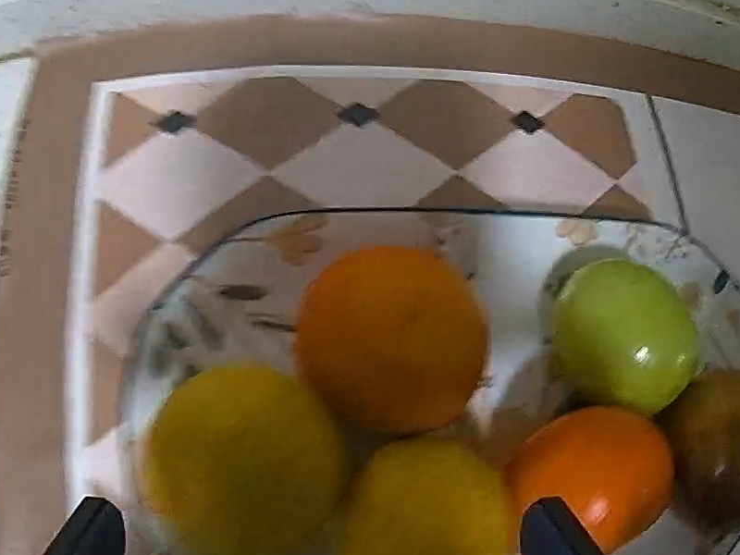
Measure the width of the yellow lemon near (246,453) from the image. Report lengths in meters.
0.058 m.

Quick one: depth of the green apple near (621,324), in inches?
6.8 in.

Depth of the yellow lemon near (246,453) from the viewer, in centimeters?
14.9 cm.

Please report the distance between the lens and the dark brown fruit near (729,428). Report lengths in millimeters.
160 mm.

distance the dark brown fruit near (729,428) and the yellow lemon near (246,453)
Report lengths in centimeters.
16.4 cm.

